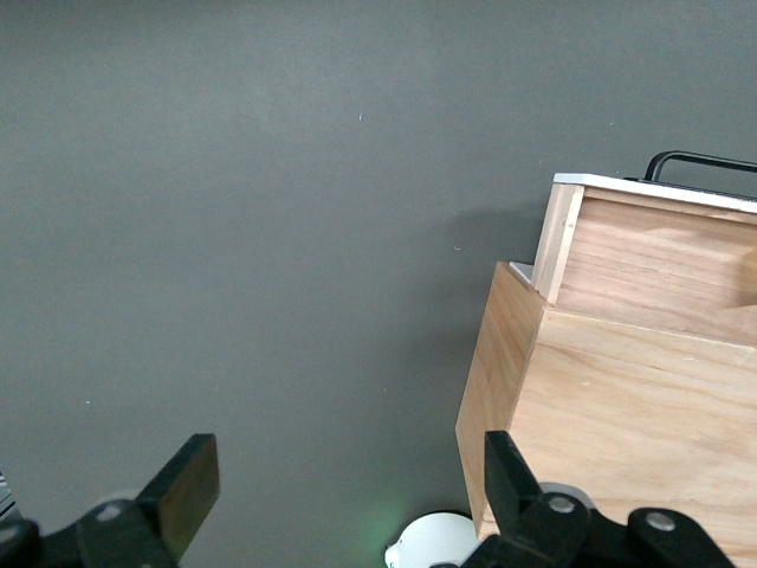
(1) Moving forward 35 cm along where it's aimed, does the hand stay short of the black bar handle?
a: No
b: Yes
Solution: a
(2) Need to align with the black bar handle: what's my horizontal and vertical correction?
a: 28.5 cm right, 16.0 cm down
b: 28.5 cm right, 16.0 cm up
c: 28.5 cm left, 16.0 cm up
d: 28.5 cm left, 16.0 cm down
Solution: b
